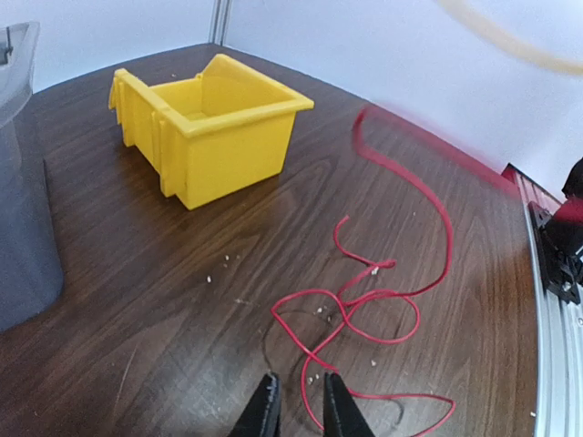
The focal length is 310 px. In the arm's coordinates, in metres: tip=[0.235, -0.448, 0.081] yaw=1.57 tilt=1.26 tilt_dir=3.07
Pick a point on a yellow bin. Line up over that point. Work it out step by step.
Yellow bin: pixel (213, 131)
Going straight down, the gripper lands at: (271, 422)
Error right in the picture ~ -0.062 m
Error up in the picture ~ 0.148 m
Picture right, in the arm's axes = (cos(yaw), sin(yaw)) = (cos(1.57), sin(1.57)) = (0.001, 1.000)
Picture up, in the arm's axes = (-sin(yaw), cos(yaw)) = (-1.000, 0.001)
Move = error right * picture right + error up * picture up = -0.062 * (0.001, 1.000) + 0.148 * (-1.000, 0.001) = (-0.148, -0.062) m
New position = tip + move = (0.235, -0.448) + (-0.148, -0.062) = (0.087, -0.510) m
Distance to move = sqrt((-0.148)**2 + (-0.062)**2) = 0.160 m
Lined up before the move (within 0.02 m)? 0.160 >= 0.02, so no
